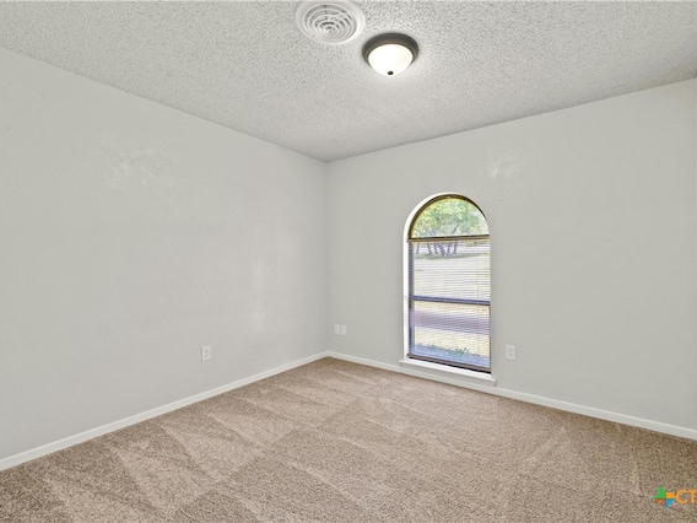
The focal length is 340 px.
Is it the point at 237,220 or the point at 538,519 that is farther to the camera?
the point at 237,220

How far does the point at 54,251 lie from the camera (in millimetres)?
2319

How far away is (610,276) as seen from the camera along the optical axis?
2.51m

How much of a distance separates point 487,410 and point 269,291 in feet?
7.76

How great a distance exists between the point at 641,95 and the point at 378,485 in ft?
10.4

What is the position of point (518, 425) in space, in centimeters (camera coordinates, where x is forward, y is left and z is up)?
(248, -126, -121)

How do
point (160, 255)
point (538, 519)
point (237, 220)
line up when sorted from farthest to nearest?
point (237, 220) → point (160, 255) → point (538, 519)

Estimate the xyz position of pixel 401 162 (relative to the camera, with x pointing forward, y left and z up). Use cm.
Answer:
(368, -58, 107)

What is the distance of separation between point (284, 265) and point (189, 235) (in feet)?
3.56

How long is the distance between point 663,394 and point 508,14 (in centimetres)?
269

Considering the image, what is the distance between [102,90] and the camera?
2.52 m

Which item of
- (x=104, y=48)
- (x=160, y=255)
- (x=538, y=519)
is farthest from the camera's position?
(x=160, y=255)

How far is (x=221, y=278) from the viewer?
3259 mm

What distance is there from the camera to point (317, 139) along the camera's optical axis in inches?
140

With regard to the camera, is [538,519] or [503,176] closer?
[538,519]

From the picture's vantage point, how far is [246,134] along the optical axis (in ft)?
11.3

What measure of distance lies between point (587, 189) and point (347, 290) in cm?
260

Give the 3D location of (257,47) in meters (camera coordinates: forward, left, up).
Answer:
(2.02, 0.53, 1.24)

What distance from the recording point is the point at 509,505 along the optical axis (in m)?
1.69

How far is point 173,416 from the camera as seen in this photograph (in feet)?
9.02

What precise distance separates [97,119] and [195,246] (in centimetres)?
111

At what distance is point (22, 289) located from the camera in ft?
7.20

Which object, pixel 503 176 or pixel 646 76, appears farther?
pixel 503 176
